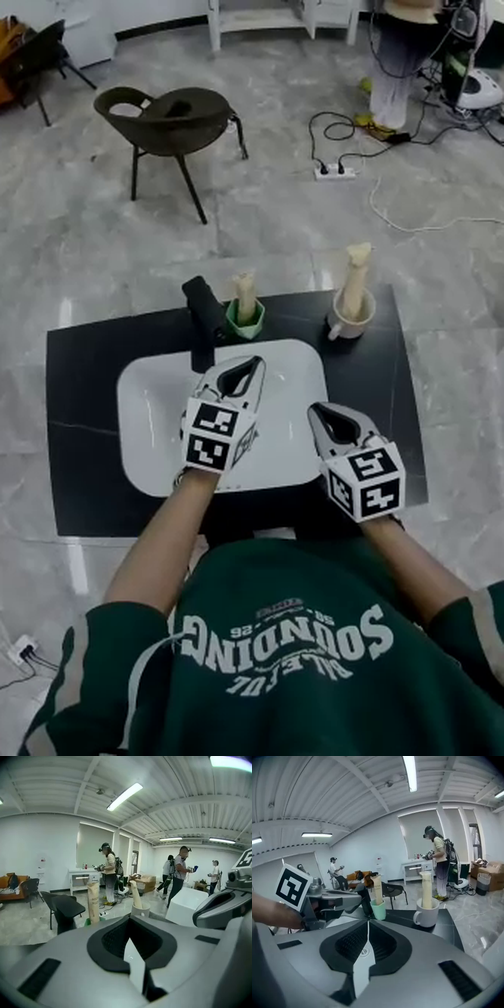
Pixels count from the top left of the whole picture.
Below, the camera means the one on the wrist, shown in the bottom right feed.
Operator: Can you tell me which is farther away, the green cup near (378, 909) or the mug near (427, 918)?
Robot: the green cup
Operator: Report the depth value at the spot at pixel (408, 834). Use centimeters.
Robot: approximately 247 cm
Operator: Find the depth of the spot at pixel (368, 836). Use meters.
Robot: approximately 2.88 m
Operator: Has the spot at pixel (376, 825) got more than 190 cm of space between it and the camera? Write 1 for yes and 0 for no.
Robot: 1
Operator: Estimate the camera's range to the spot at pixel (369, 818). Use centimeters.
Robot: approximately 242 cm
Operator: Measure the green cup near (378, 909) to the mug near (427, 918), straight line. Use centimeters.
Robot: approximately 19 cm
